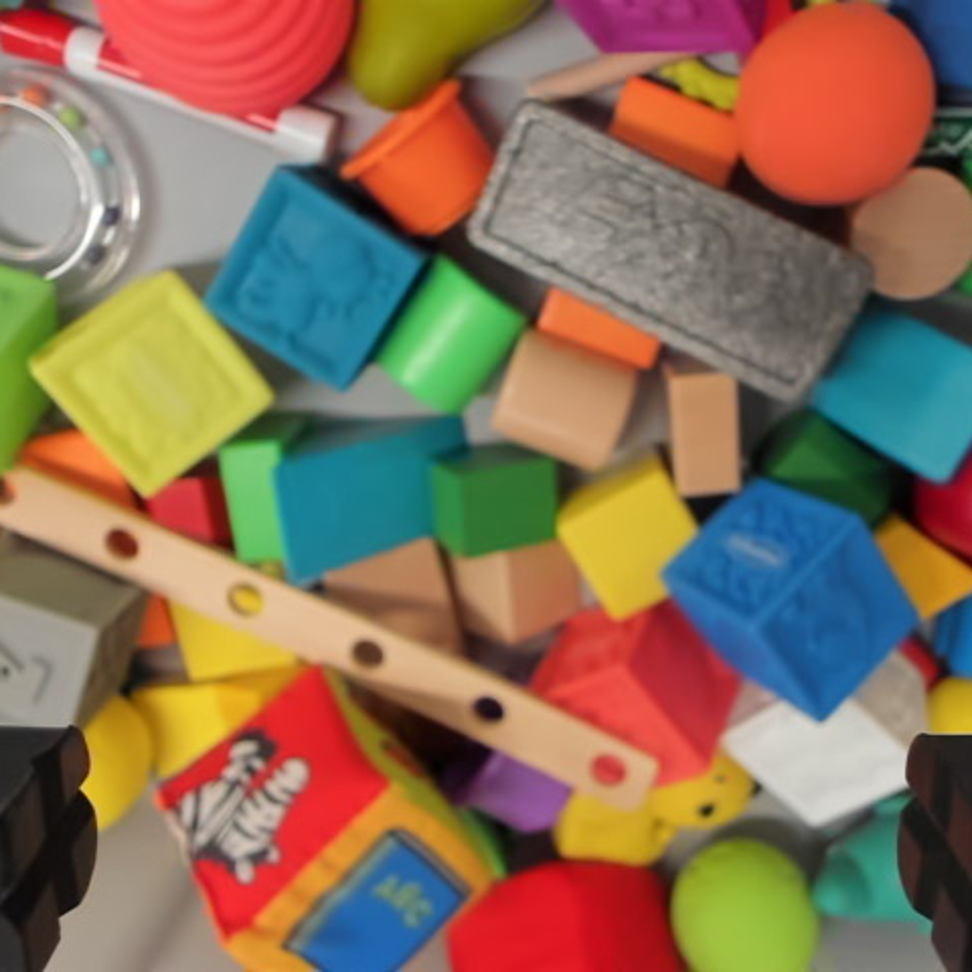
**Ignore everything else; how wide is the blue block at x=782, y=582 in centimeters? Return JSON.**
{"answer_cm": 8}

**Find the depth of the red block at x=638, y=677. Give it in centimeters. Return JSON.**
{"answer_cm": 37}

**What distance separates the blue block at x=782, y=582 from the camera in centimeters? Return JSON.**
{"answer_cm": 34}

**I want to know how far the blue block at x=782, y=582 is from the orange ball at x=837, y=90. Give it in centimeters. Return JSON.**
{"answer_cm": 15}

